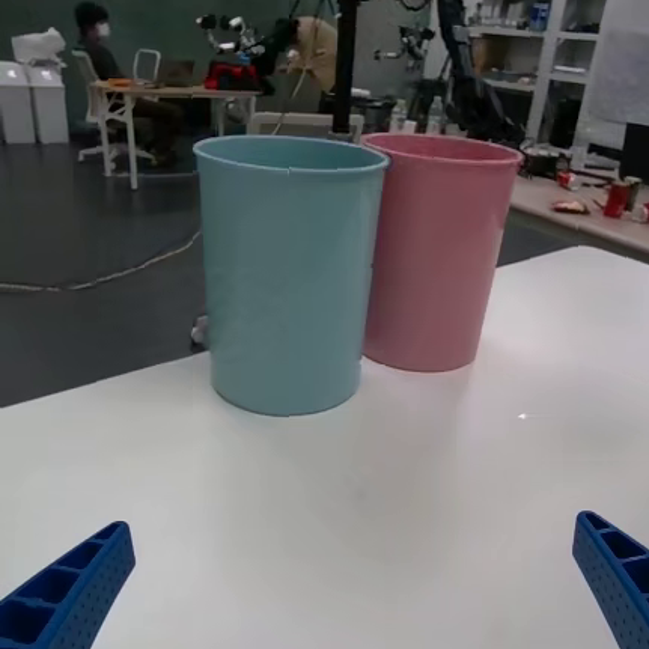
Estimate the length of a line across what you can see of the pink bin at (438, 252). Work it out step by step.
True span: about 26.8 cm
Opposite edges: (440, 372), (442, 136)
Apparent span = sqrt((442 - 440)^2 + (372 - 136)^2) = 236 px
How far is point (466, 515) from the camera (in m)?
0.448
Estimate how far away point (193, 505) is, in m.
0.437
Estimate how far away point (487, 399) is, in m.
0.602
